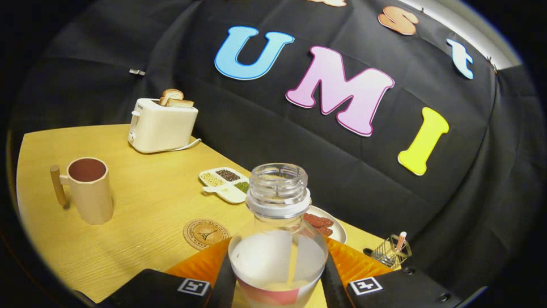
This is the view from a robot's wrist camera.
What's the camera's distance to point 245,165? [centimetres] Round it. Just the number.
Answer:
72
What's the distance to point 261,293 from the camera position? [centimetres] Round it. Just the number.
Answer:
9
Where along the depth axis is point 229,41, counting from the camera? [centimetres] Round it. Just the number.
Answer:
68
I want to know how far point 384,271 is from the camera. [centimetres] Round it. Just the number.
Answer:
7
Is point 219,179 or is point 348,182 the farther one from the camera?
Answer:
point 348,182
I'd like the distance from the camera to point 210,156. [centimetres] Round it. Just the number.
Answer:
68
